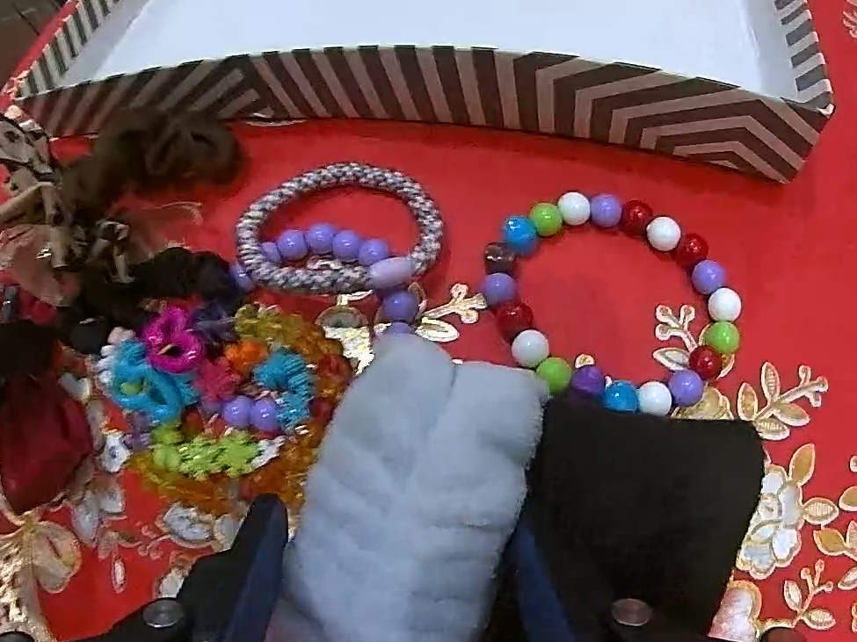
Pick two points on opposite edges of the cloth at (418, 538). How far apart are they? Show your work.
Real size ≈ 4.2 cm
Endpoints: (304, 502), (497, 563)
Size in pixels = √((497 − 304)² + (563 − 502)²) = 202 px
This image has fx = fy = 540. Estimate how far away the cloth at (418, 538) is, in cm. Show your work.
Distance = focal length × real size / size in pixels = 540 × 4.2 / 202 = 11.2 cm
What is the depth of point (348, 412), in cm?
11.3
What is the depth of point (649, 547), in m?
0.092
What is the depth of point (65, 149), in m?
0.222
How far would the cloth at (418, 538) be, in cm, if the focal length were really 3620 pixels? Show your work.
Distance = focal length × real size / size in pixels = 3620 × 4.2 / 202 = 75.3 cm
